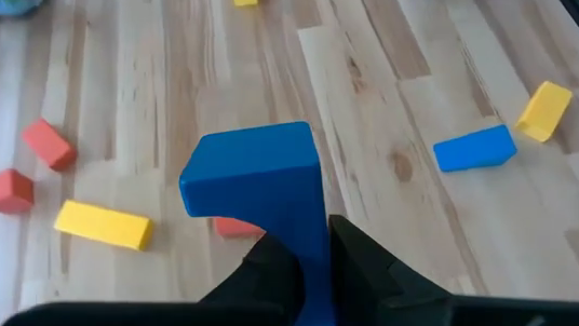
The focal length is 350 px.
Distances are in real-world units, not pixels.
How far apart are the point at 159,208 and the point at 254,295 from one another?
30.9cm

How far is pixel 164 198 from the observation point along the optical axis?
346 millimetres

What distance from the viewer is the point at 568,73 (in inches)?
15.30

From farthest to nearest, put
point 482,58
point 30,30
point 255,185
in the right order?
point 30,30 > point 482,58 > point 255,185

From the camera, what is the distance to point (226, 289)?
6.2 cm

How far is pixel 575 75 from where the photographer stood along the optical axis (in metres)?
0.387

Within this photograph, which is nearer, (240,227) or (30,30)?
(240,227)

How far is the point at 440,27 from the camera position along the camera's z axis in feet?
1.400

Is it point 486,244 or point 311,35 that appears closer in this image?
point 486,244

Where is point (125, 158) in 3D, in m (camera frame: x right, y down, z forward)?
(-0.175, -0.005, 0.368)

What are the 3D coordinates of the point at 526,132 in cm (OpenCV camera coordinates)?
(23.8, -3.1, 35.7)

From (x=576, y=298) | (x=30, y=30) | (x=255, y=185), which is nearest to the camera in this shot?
(x=255, y=185)

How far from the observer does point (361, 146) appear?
36.2 cm

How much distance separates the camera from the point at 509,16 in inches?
16.87

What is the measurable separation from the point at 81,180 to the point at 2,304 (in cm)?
13.1

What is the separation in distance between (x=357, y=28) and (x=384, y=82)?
0.086 metres

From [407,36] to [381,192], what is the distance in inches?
8.06

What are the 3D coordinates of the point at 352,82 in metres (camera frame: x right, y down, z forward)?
(0.070, -0.090, 0.397)

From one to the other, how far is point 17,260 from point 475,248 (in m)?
0.429

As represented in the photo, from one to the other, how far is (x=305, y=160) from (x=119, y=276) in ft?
1.008

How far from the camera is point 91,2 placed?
18.72 inches

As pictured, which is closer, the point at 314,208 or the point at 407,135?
the point at 314,208

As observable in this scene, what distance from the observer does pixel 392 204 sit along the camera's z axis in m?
0.334
